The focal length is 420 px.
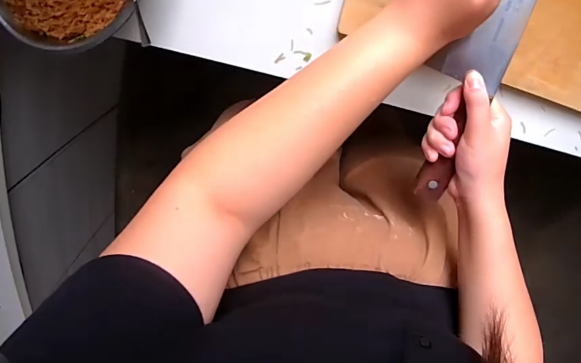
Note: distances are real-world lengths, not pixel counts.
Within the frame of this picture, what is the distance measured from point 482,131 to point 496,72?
0.053 meters

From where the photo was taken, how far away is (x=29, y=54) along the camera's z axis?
0.623m

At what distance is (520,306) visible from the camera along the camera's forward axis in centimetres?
34.8

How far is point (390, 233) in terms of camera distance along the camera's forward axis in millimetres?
413

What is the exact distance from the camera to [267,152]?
0.999 ft

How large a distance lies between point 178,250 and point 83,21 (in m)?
0.321

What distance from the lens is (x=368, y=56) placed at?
0.965 ft

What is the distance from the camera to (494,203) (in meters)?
0.349

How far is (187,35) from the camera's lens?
18.38 inches

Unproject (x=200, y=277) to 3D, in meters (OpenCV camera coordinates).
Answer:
(-0.056, 0.062, 0.253)

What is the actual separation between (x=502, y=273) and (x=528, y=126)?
0.248m

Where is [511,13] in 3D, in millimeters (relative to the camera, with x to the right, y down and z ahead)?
(190, -133, 294)

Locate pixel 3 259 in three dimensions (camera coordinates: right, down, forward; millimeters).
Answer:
(-581, 189, 700)

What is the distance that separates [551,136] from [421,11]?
1.171 feet

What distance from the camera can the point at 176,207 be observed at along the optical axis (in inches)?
11.00

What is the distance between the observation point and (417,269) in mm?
398

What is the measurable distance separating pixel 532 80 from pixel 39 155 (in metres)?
0.883
